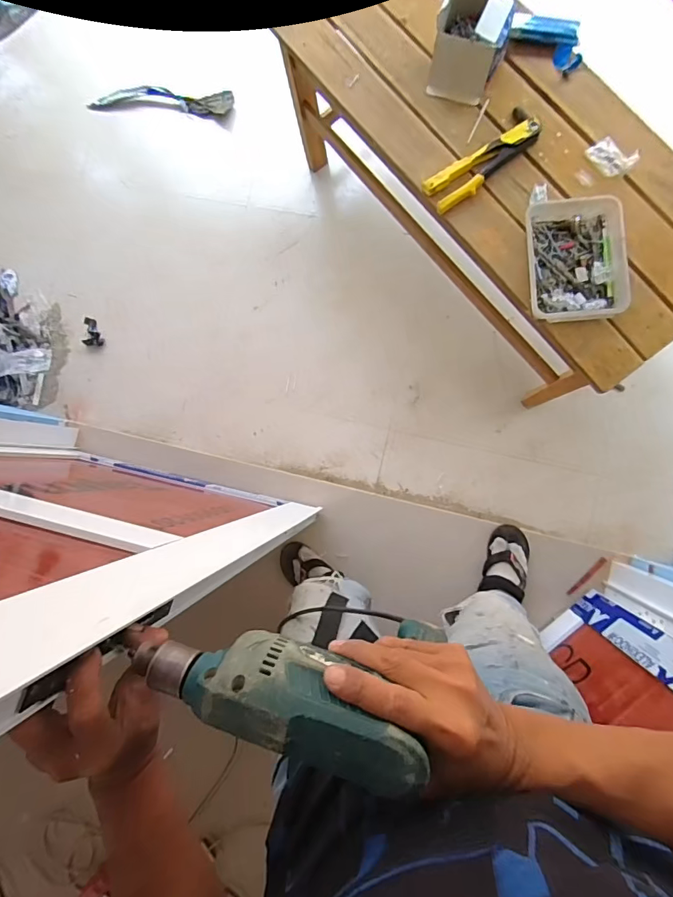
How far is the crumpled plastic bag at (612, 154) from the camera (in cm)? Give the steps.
Edge pixels: (598, 141), (629, 172)
Physical span: about 8.4 cm
Span in the image = sqrt((629 - 598)^2 + (172 - 141)^2) = 44 px
Focal length: about 440 px
Distance = focal length * physical span / span in the image = 440 * 8.4 / 44 = 84.0 cm
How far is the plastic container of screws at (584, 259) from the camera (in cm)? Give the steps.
Edge pixels: (577, 198), (577, 321)
Physical span: about 23.4 cm
Span in the image = 321 - 198 = 123 px
Distance = focal length * physical span / span in the image = 440 * 23.4 / 123 = 83.7 cm
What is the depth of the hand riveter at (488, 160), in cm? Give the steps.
Edge pixels: (436, 206), (539, 123)
Physical span: about 26.4 cm
Span in the image = sqrt((539 - 436)^2 + (206 - 123)^2) = 132 px
Distance = focal length * physical span / span in the image = 440 * 26.4 / 132 = 88.0 cm
